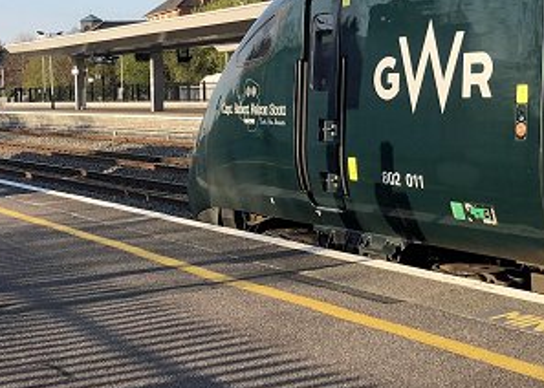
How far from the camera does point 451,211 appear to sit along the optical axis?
7765 mm

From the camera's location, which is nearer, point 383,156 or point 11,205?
point 383,156

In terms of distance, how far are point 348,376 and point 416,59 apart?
10.2ft

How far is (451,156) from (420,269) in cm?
144

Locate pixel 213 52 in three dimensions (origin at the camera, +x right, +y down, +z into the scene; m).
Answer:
(-4.74, -11.47, 74.86)

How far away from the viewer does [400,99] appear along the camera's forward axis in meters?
8.09

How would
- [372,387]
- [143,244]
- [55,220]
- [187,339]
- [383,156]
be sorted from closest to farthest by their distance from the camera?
1. [372,387]
2. [187,339]
3. [383,156]
4. [143,244]
5. [55,220]

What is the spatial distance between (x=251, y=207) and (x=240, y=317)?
3190 mm

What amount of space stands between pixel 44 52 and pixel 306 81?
188ft

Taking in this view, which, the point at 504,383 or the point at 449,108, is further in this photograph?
the point at 449,108

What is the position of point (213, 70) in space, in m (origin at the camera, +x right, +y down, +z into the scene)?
(-4.86, -10.24, 76.83)

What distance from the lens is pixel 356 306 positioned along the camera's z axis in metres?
7.52

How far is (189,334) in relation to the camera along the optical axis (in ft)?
22.7

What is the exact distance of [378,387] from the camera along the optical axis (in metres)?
5.70

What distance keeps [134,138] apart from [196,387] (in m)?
28.9

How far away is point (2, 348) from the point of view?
668 centimetres

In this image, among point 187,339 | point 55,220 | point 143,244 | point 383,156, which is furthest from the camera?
point 55,220

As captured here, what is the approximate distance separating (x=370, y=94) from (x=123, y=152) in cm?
1912

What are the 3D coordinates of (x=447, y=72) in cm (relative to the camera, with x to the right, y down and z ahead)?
(140, -98, 762)

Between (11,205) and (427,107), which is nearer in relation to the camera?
(427,107)

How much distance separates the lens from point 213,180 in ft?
36.0

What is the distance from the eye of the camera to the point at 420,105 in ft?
25.8

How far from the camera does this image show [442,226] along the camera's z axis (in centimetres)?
793
